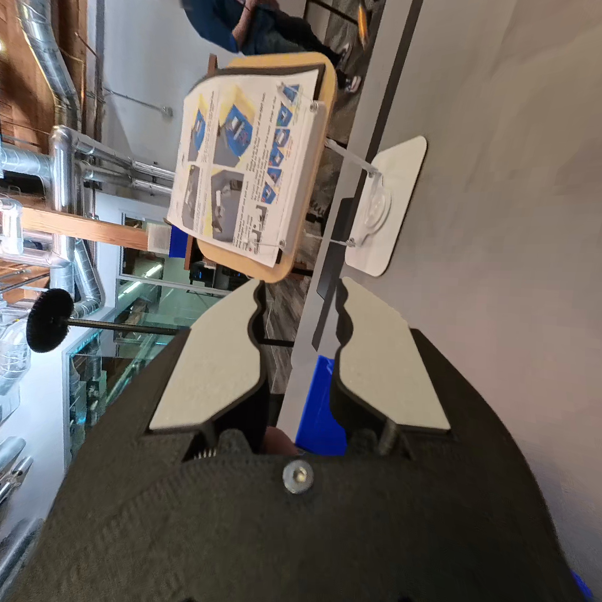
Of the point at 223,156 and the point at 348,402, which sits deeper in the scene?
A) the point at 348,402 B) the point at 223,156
B) the point at 223,156
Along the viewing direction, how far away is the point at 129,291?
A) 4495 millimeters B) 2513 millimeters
A) 4495 millimeters
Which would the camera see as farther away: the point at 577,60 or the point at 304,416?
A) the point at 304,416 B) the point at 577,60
A) the point at 304,416
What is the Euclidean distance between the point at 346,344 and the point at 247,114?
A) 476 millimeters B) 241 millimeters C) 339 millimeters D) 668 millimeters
A) 476 millimeters
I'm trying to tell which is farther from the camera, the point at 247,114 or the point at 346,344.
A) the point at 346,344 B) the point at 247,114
B) the point at 247,114
